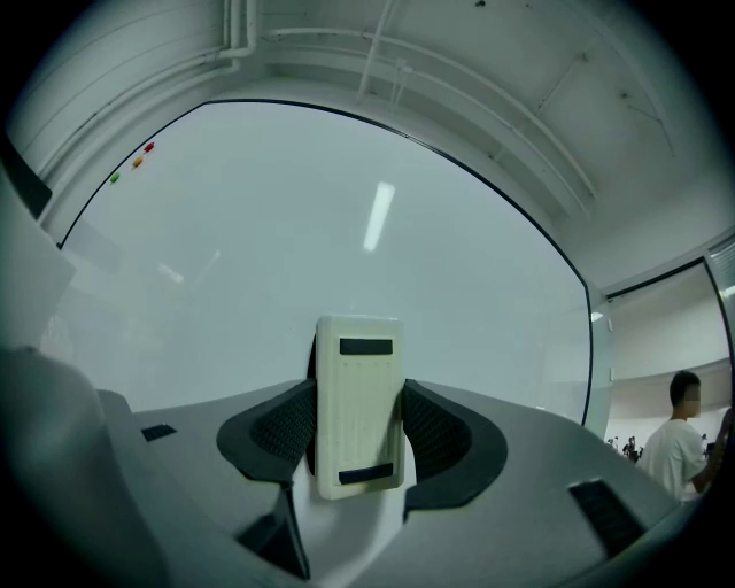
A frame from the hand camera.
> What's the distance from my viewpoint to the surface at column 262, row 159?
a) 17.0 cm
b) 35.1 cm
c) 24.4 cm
a
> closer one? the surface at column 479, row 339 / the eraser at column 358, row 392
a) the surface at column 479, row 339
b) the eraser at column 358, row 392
b
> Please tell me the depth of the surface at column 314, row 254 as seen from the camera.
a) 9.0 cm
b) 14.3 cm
b
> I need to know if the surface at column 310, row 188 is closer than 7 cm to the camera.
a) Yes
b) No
b
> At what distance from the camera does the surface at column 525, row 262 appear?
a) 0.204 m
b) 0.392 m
a
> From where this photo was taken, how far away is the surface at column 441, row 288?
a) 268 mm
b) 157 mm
b
